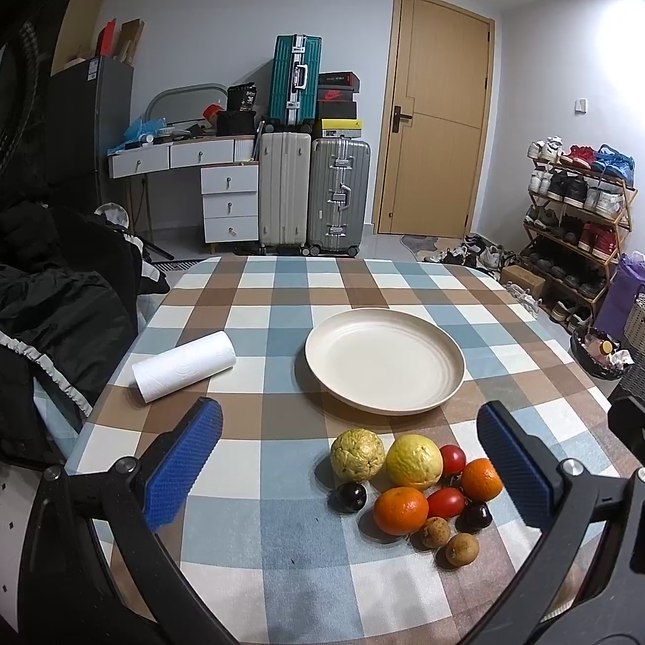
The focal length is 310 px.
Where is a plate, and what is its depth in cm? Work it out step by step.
Pixel: (385, 361)
Endpoints: (306, 344), (463, 379)
Size in the image = sqrt((463 - 306)^2 + (379 - 344)^2) = 161 px
Physical size: about 23.2 cm
Depth = focal length * physical size / size in the image = 310 * 23.2 / 161 = 44.7 cm
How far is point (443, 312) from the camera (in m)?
0.610
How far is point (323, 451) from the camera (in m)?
0.316
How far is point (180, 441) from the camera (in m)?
0.079
